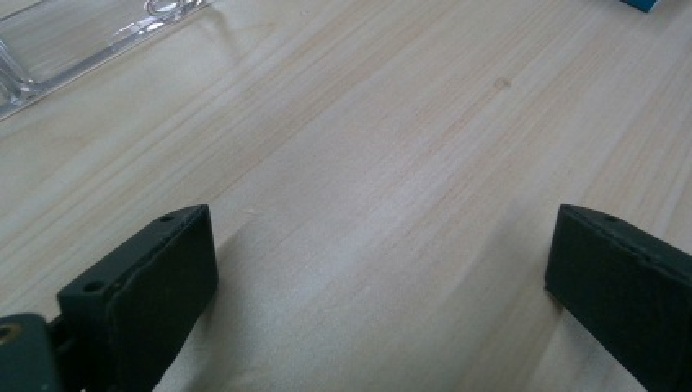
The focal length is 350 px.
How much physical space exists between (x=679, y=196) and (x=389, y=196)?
9.1 cm

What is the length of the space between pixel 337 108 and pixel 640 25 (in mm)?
134

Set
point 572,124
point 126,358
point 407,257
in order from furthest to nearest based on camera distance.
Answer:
point 572,124, point 407,257, point 126,358

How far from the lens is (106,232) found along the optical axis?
4.10 inches

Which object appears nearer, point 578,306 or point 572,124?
point 578,306

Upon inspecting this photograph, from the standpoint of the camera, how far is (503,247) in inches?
4.03

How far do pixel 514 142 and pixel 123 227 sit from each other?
127mm

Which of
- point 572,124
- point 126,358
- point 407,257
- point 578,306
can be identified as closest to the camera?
point 126,358

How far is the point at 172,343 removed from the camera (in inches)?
2.73

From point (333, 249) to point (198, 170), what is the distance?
51 mm

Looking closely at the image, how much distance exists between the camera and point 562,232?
0.08m

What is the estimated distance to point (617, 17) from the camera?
148mm

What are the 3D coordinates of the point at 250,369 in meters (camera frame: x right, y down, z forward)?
(-0.024, 0.044, 0.088)

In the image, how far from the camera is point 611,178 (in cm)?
11.3

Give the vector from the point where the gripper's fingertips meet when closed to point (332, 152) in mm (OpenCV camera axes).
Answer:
(-15, -21, 5)

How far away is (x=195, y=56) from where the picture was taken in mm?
137

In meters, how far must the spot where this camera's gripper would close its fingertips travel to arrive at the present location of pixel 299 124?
0.04

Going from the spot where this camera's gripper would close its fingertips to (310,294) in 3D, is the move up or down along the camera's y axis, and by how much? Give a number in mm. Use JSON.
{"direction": "down", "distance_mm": 20}

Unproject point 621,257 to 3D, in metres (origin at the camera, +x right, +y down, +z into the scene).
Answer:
(0.052, 0.012, 0.066)

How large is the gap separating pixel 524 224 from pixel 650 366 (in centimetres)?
4.9

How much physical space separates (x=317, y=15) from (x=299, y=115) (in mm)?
53

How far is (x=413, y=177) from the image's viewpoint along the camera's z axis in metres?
0.11

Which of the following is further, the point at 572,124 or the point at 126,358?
the point at 572,124

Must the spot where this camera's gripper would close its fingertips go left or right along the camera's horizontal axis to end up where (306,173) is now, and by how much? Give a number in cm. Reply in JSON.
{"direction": "left", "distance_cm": 2.3}

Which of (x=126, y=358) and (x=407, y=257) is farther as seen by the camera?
(x=407, y=257)

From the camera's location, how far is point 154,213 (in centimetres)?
10.7

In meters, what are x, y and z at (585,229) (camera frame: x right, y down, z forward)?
(0.051, 0.007, 0.074)
